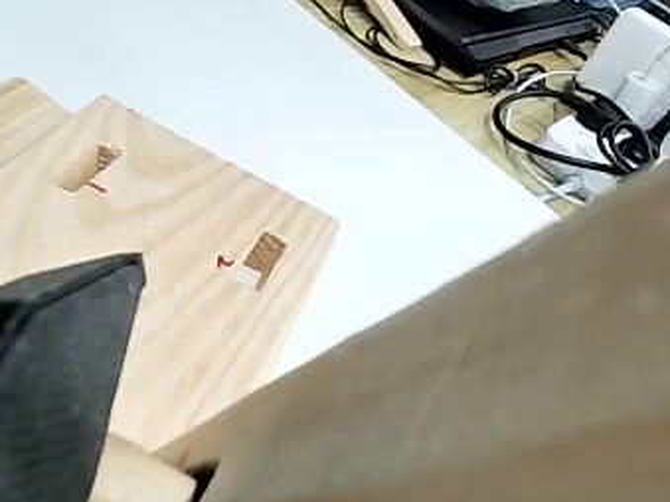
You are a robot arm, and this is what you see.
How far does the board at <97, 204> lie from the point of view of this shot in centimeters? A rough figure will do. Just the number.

22

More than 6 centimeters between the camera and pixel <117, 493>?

Yep.

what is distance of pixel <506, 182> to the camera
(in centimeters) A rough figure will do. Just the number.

38

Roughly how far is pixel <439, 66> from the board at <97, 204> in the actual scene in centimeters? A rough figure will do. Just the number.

37

